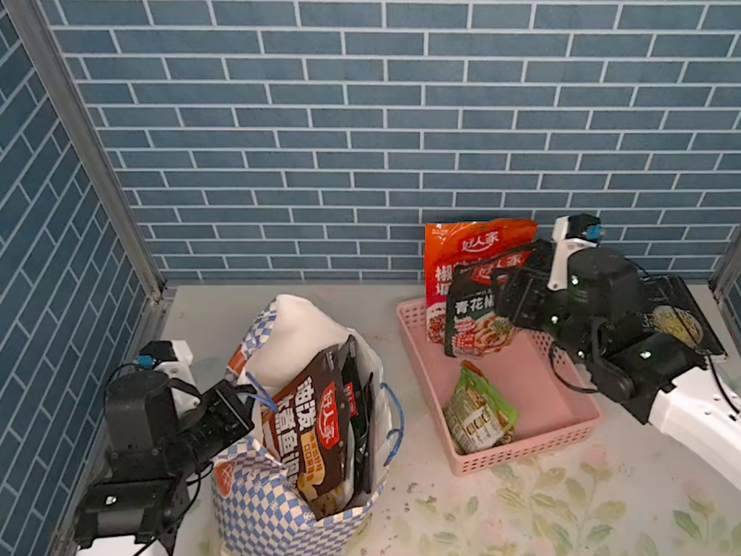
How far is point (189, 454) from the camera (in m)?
0.622
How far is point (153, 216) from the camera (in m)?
1.141
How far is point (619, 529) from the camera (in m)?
0.907
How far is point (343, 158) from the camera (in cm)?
104.8
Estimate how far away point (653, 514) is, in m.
0.924
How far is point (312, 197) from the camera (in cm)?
111.4
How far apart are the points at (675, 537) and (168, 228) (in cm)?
105.2
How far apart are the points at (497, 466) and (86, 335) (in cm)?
73.6
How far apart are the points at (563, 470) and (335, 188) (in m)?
0.639
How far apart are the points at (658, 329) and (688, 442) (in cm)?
64.8
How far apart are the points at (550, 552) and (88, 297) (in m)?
0.877
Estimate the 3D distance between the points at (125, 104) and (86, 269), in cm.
28.5
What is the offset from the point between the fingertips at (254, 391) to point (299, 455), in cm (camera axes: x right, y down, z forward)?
4.6, 9.6, 6.7
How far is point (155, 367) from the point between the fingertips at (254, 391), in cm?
13.6
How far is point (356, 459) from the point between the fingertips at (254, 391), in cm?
15.9
